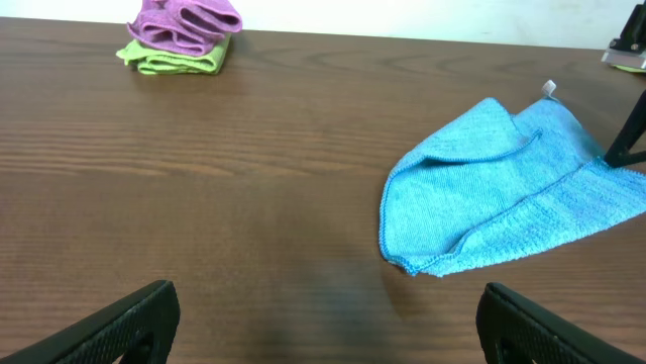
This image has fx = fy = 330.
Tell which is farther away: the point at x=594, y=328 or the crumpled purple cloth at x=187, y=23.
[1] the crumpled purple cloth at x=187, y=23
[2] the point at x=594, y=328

[1] the crumpled purple cloth at x=187, y=23

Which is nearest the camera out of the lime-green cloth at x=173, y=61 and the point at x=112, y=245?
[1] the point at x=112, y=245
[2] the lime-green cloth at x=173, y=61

[1] the point at x=112, y=245

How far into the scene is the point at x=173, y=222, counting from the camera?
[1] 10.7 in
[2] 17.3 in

[1] 10.7 in

